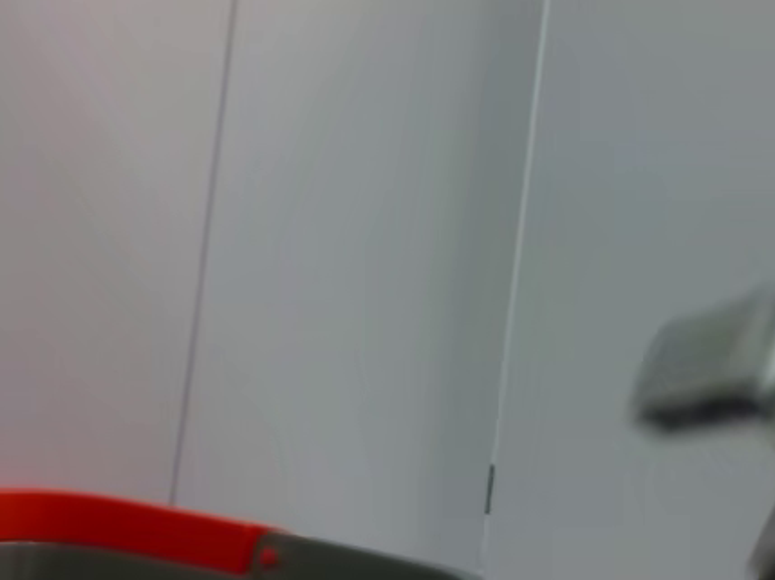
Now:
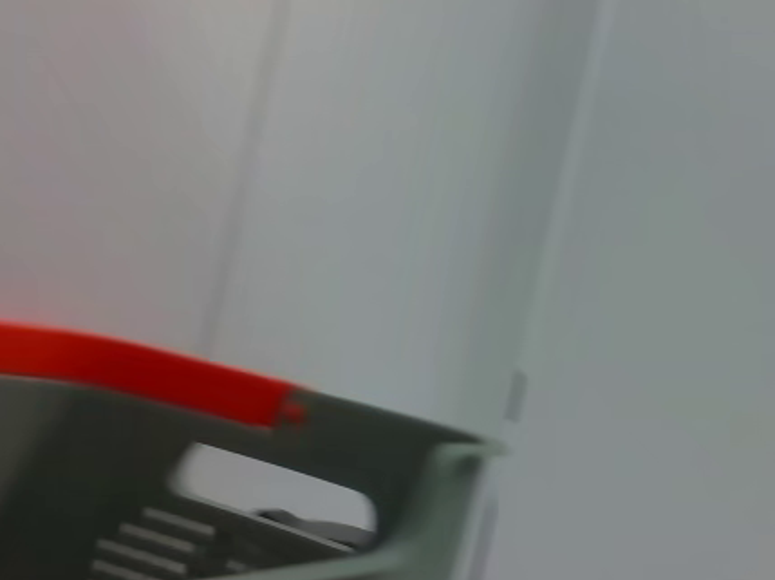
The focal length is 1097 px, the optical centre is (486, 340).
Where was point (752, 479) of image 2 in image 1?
[730, 552]
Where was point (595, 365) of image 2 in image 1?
[565, 450]
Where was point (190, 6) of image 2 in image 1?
[140, 160]
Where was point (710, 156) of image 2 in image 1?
[657, 237]
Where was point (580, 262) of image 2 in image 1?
[541, 350]
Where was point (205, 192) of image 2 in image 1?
[167, 335]
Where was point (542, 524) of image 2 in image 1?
out of view
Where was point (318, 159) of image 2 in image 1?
[276, 287]
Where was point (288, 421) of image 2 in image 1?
[267, 567]
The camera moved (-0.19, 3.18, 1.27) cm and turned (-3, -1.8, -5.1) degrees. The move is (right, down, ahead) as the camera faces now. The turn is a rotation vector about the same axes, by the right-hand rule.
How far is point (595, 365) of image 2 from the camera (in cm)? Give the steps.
In image 1: (565, 450)
Lens distortion: small
With the camera's turn undone = (565, 450) rotated by (3, 1.8, 5.1) degrees = (592, 401)
Shift in y = 401 - 365 = 36 px
Pixels from centre = 401 - 340 = 61 px
Depth = (focal length * move down - pixels from centre * move ahead) / shift = (1097 * 3.18 - 61 * 1.27) / 36 = (3488.46 - 77.47) / 36 = 3410.99 / 36 = 94.7 cm
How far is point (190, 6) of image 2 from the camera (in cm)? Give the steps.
In image 1: (140, 160)
Lens distortion: small
With the camera's turn undone = (140, 160) rotated by (3, 1.8, 5.1) degrees = (194, 74)
Shift in y = 74 - 6 = 68 px
Pixels from centre = 74 - 340 = -266 px
Depth = (focal length * move down - pixels from centre * move ahead) / shift = (1097 * 3.18 - (-266) * 1.27) / 68 = (3488.46 - (-337.82)) / 68 = 3826.28 / 68 = 56.3 cm
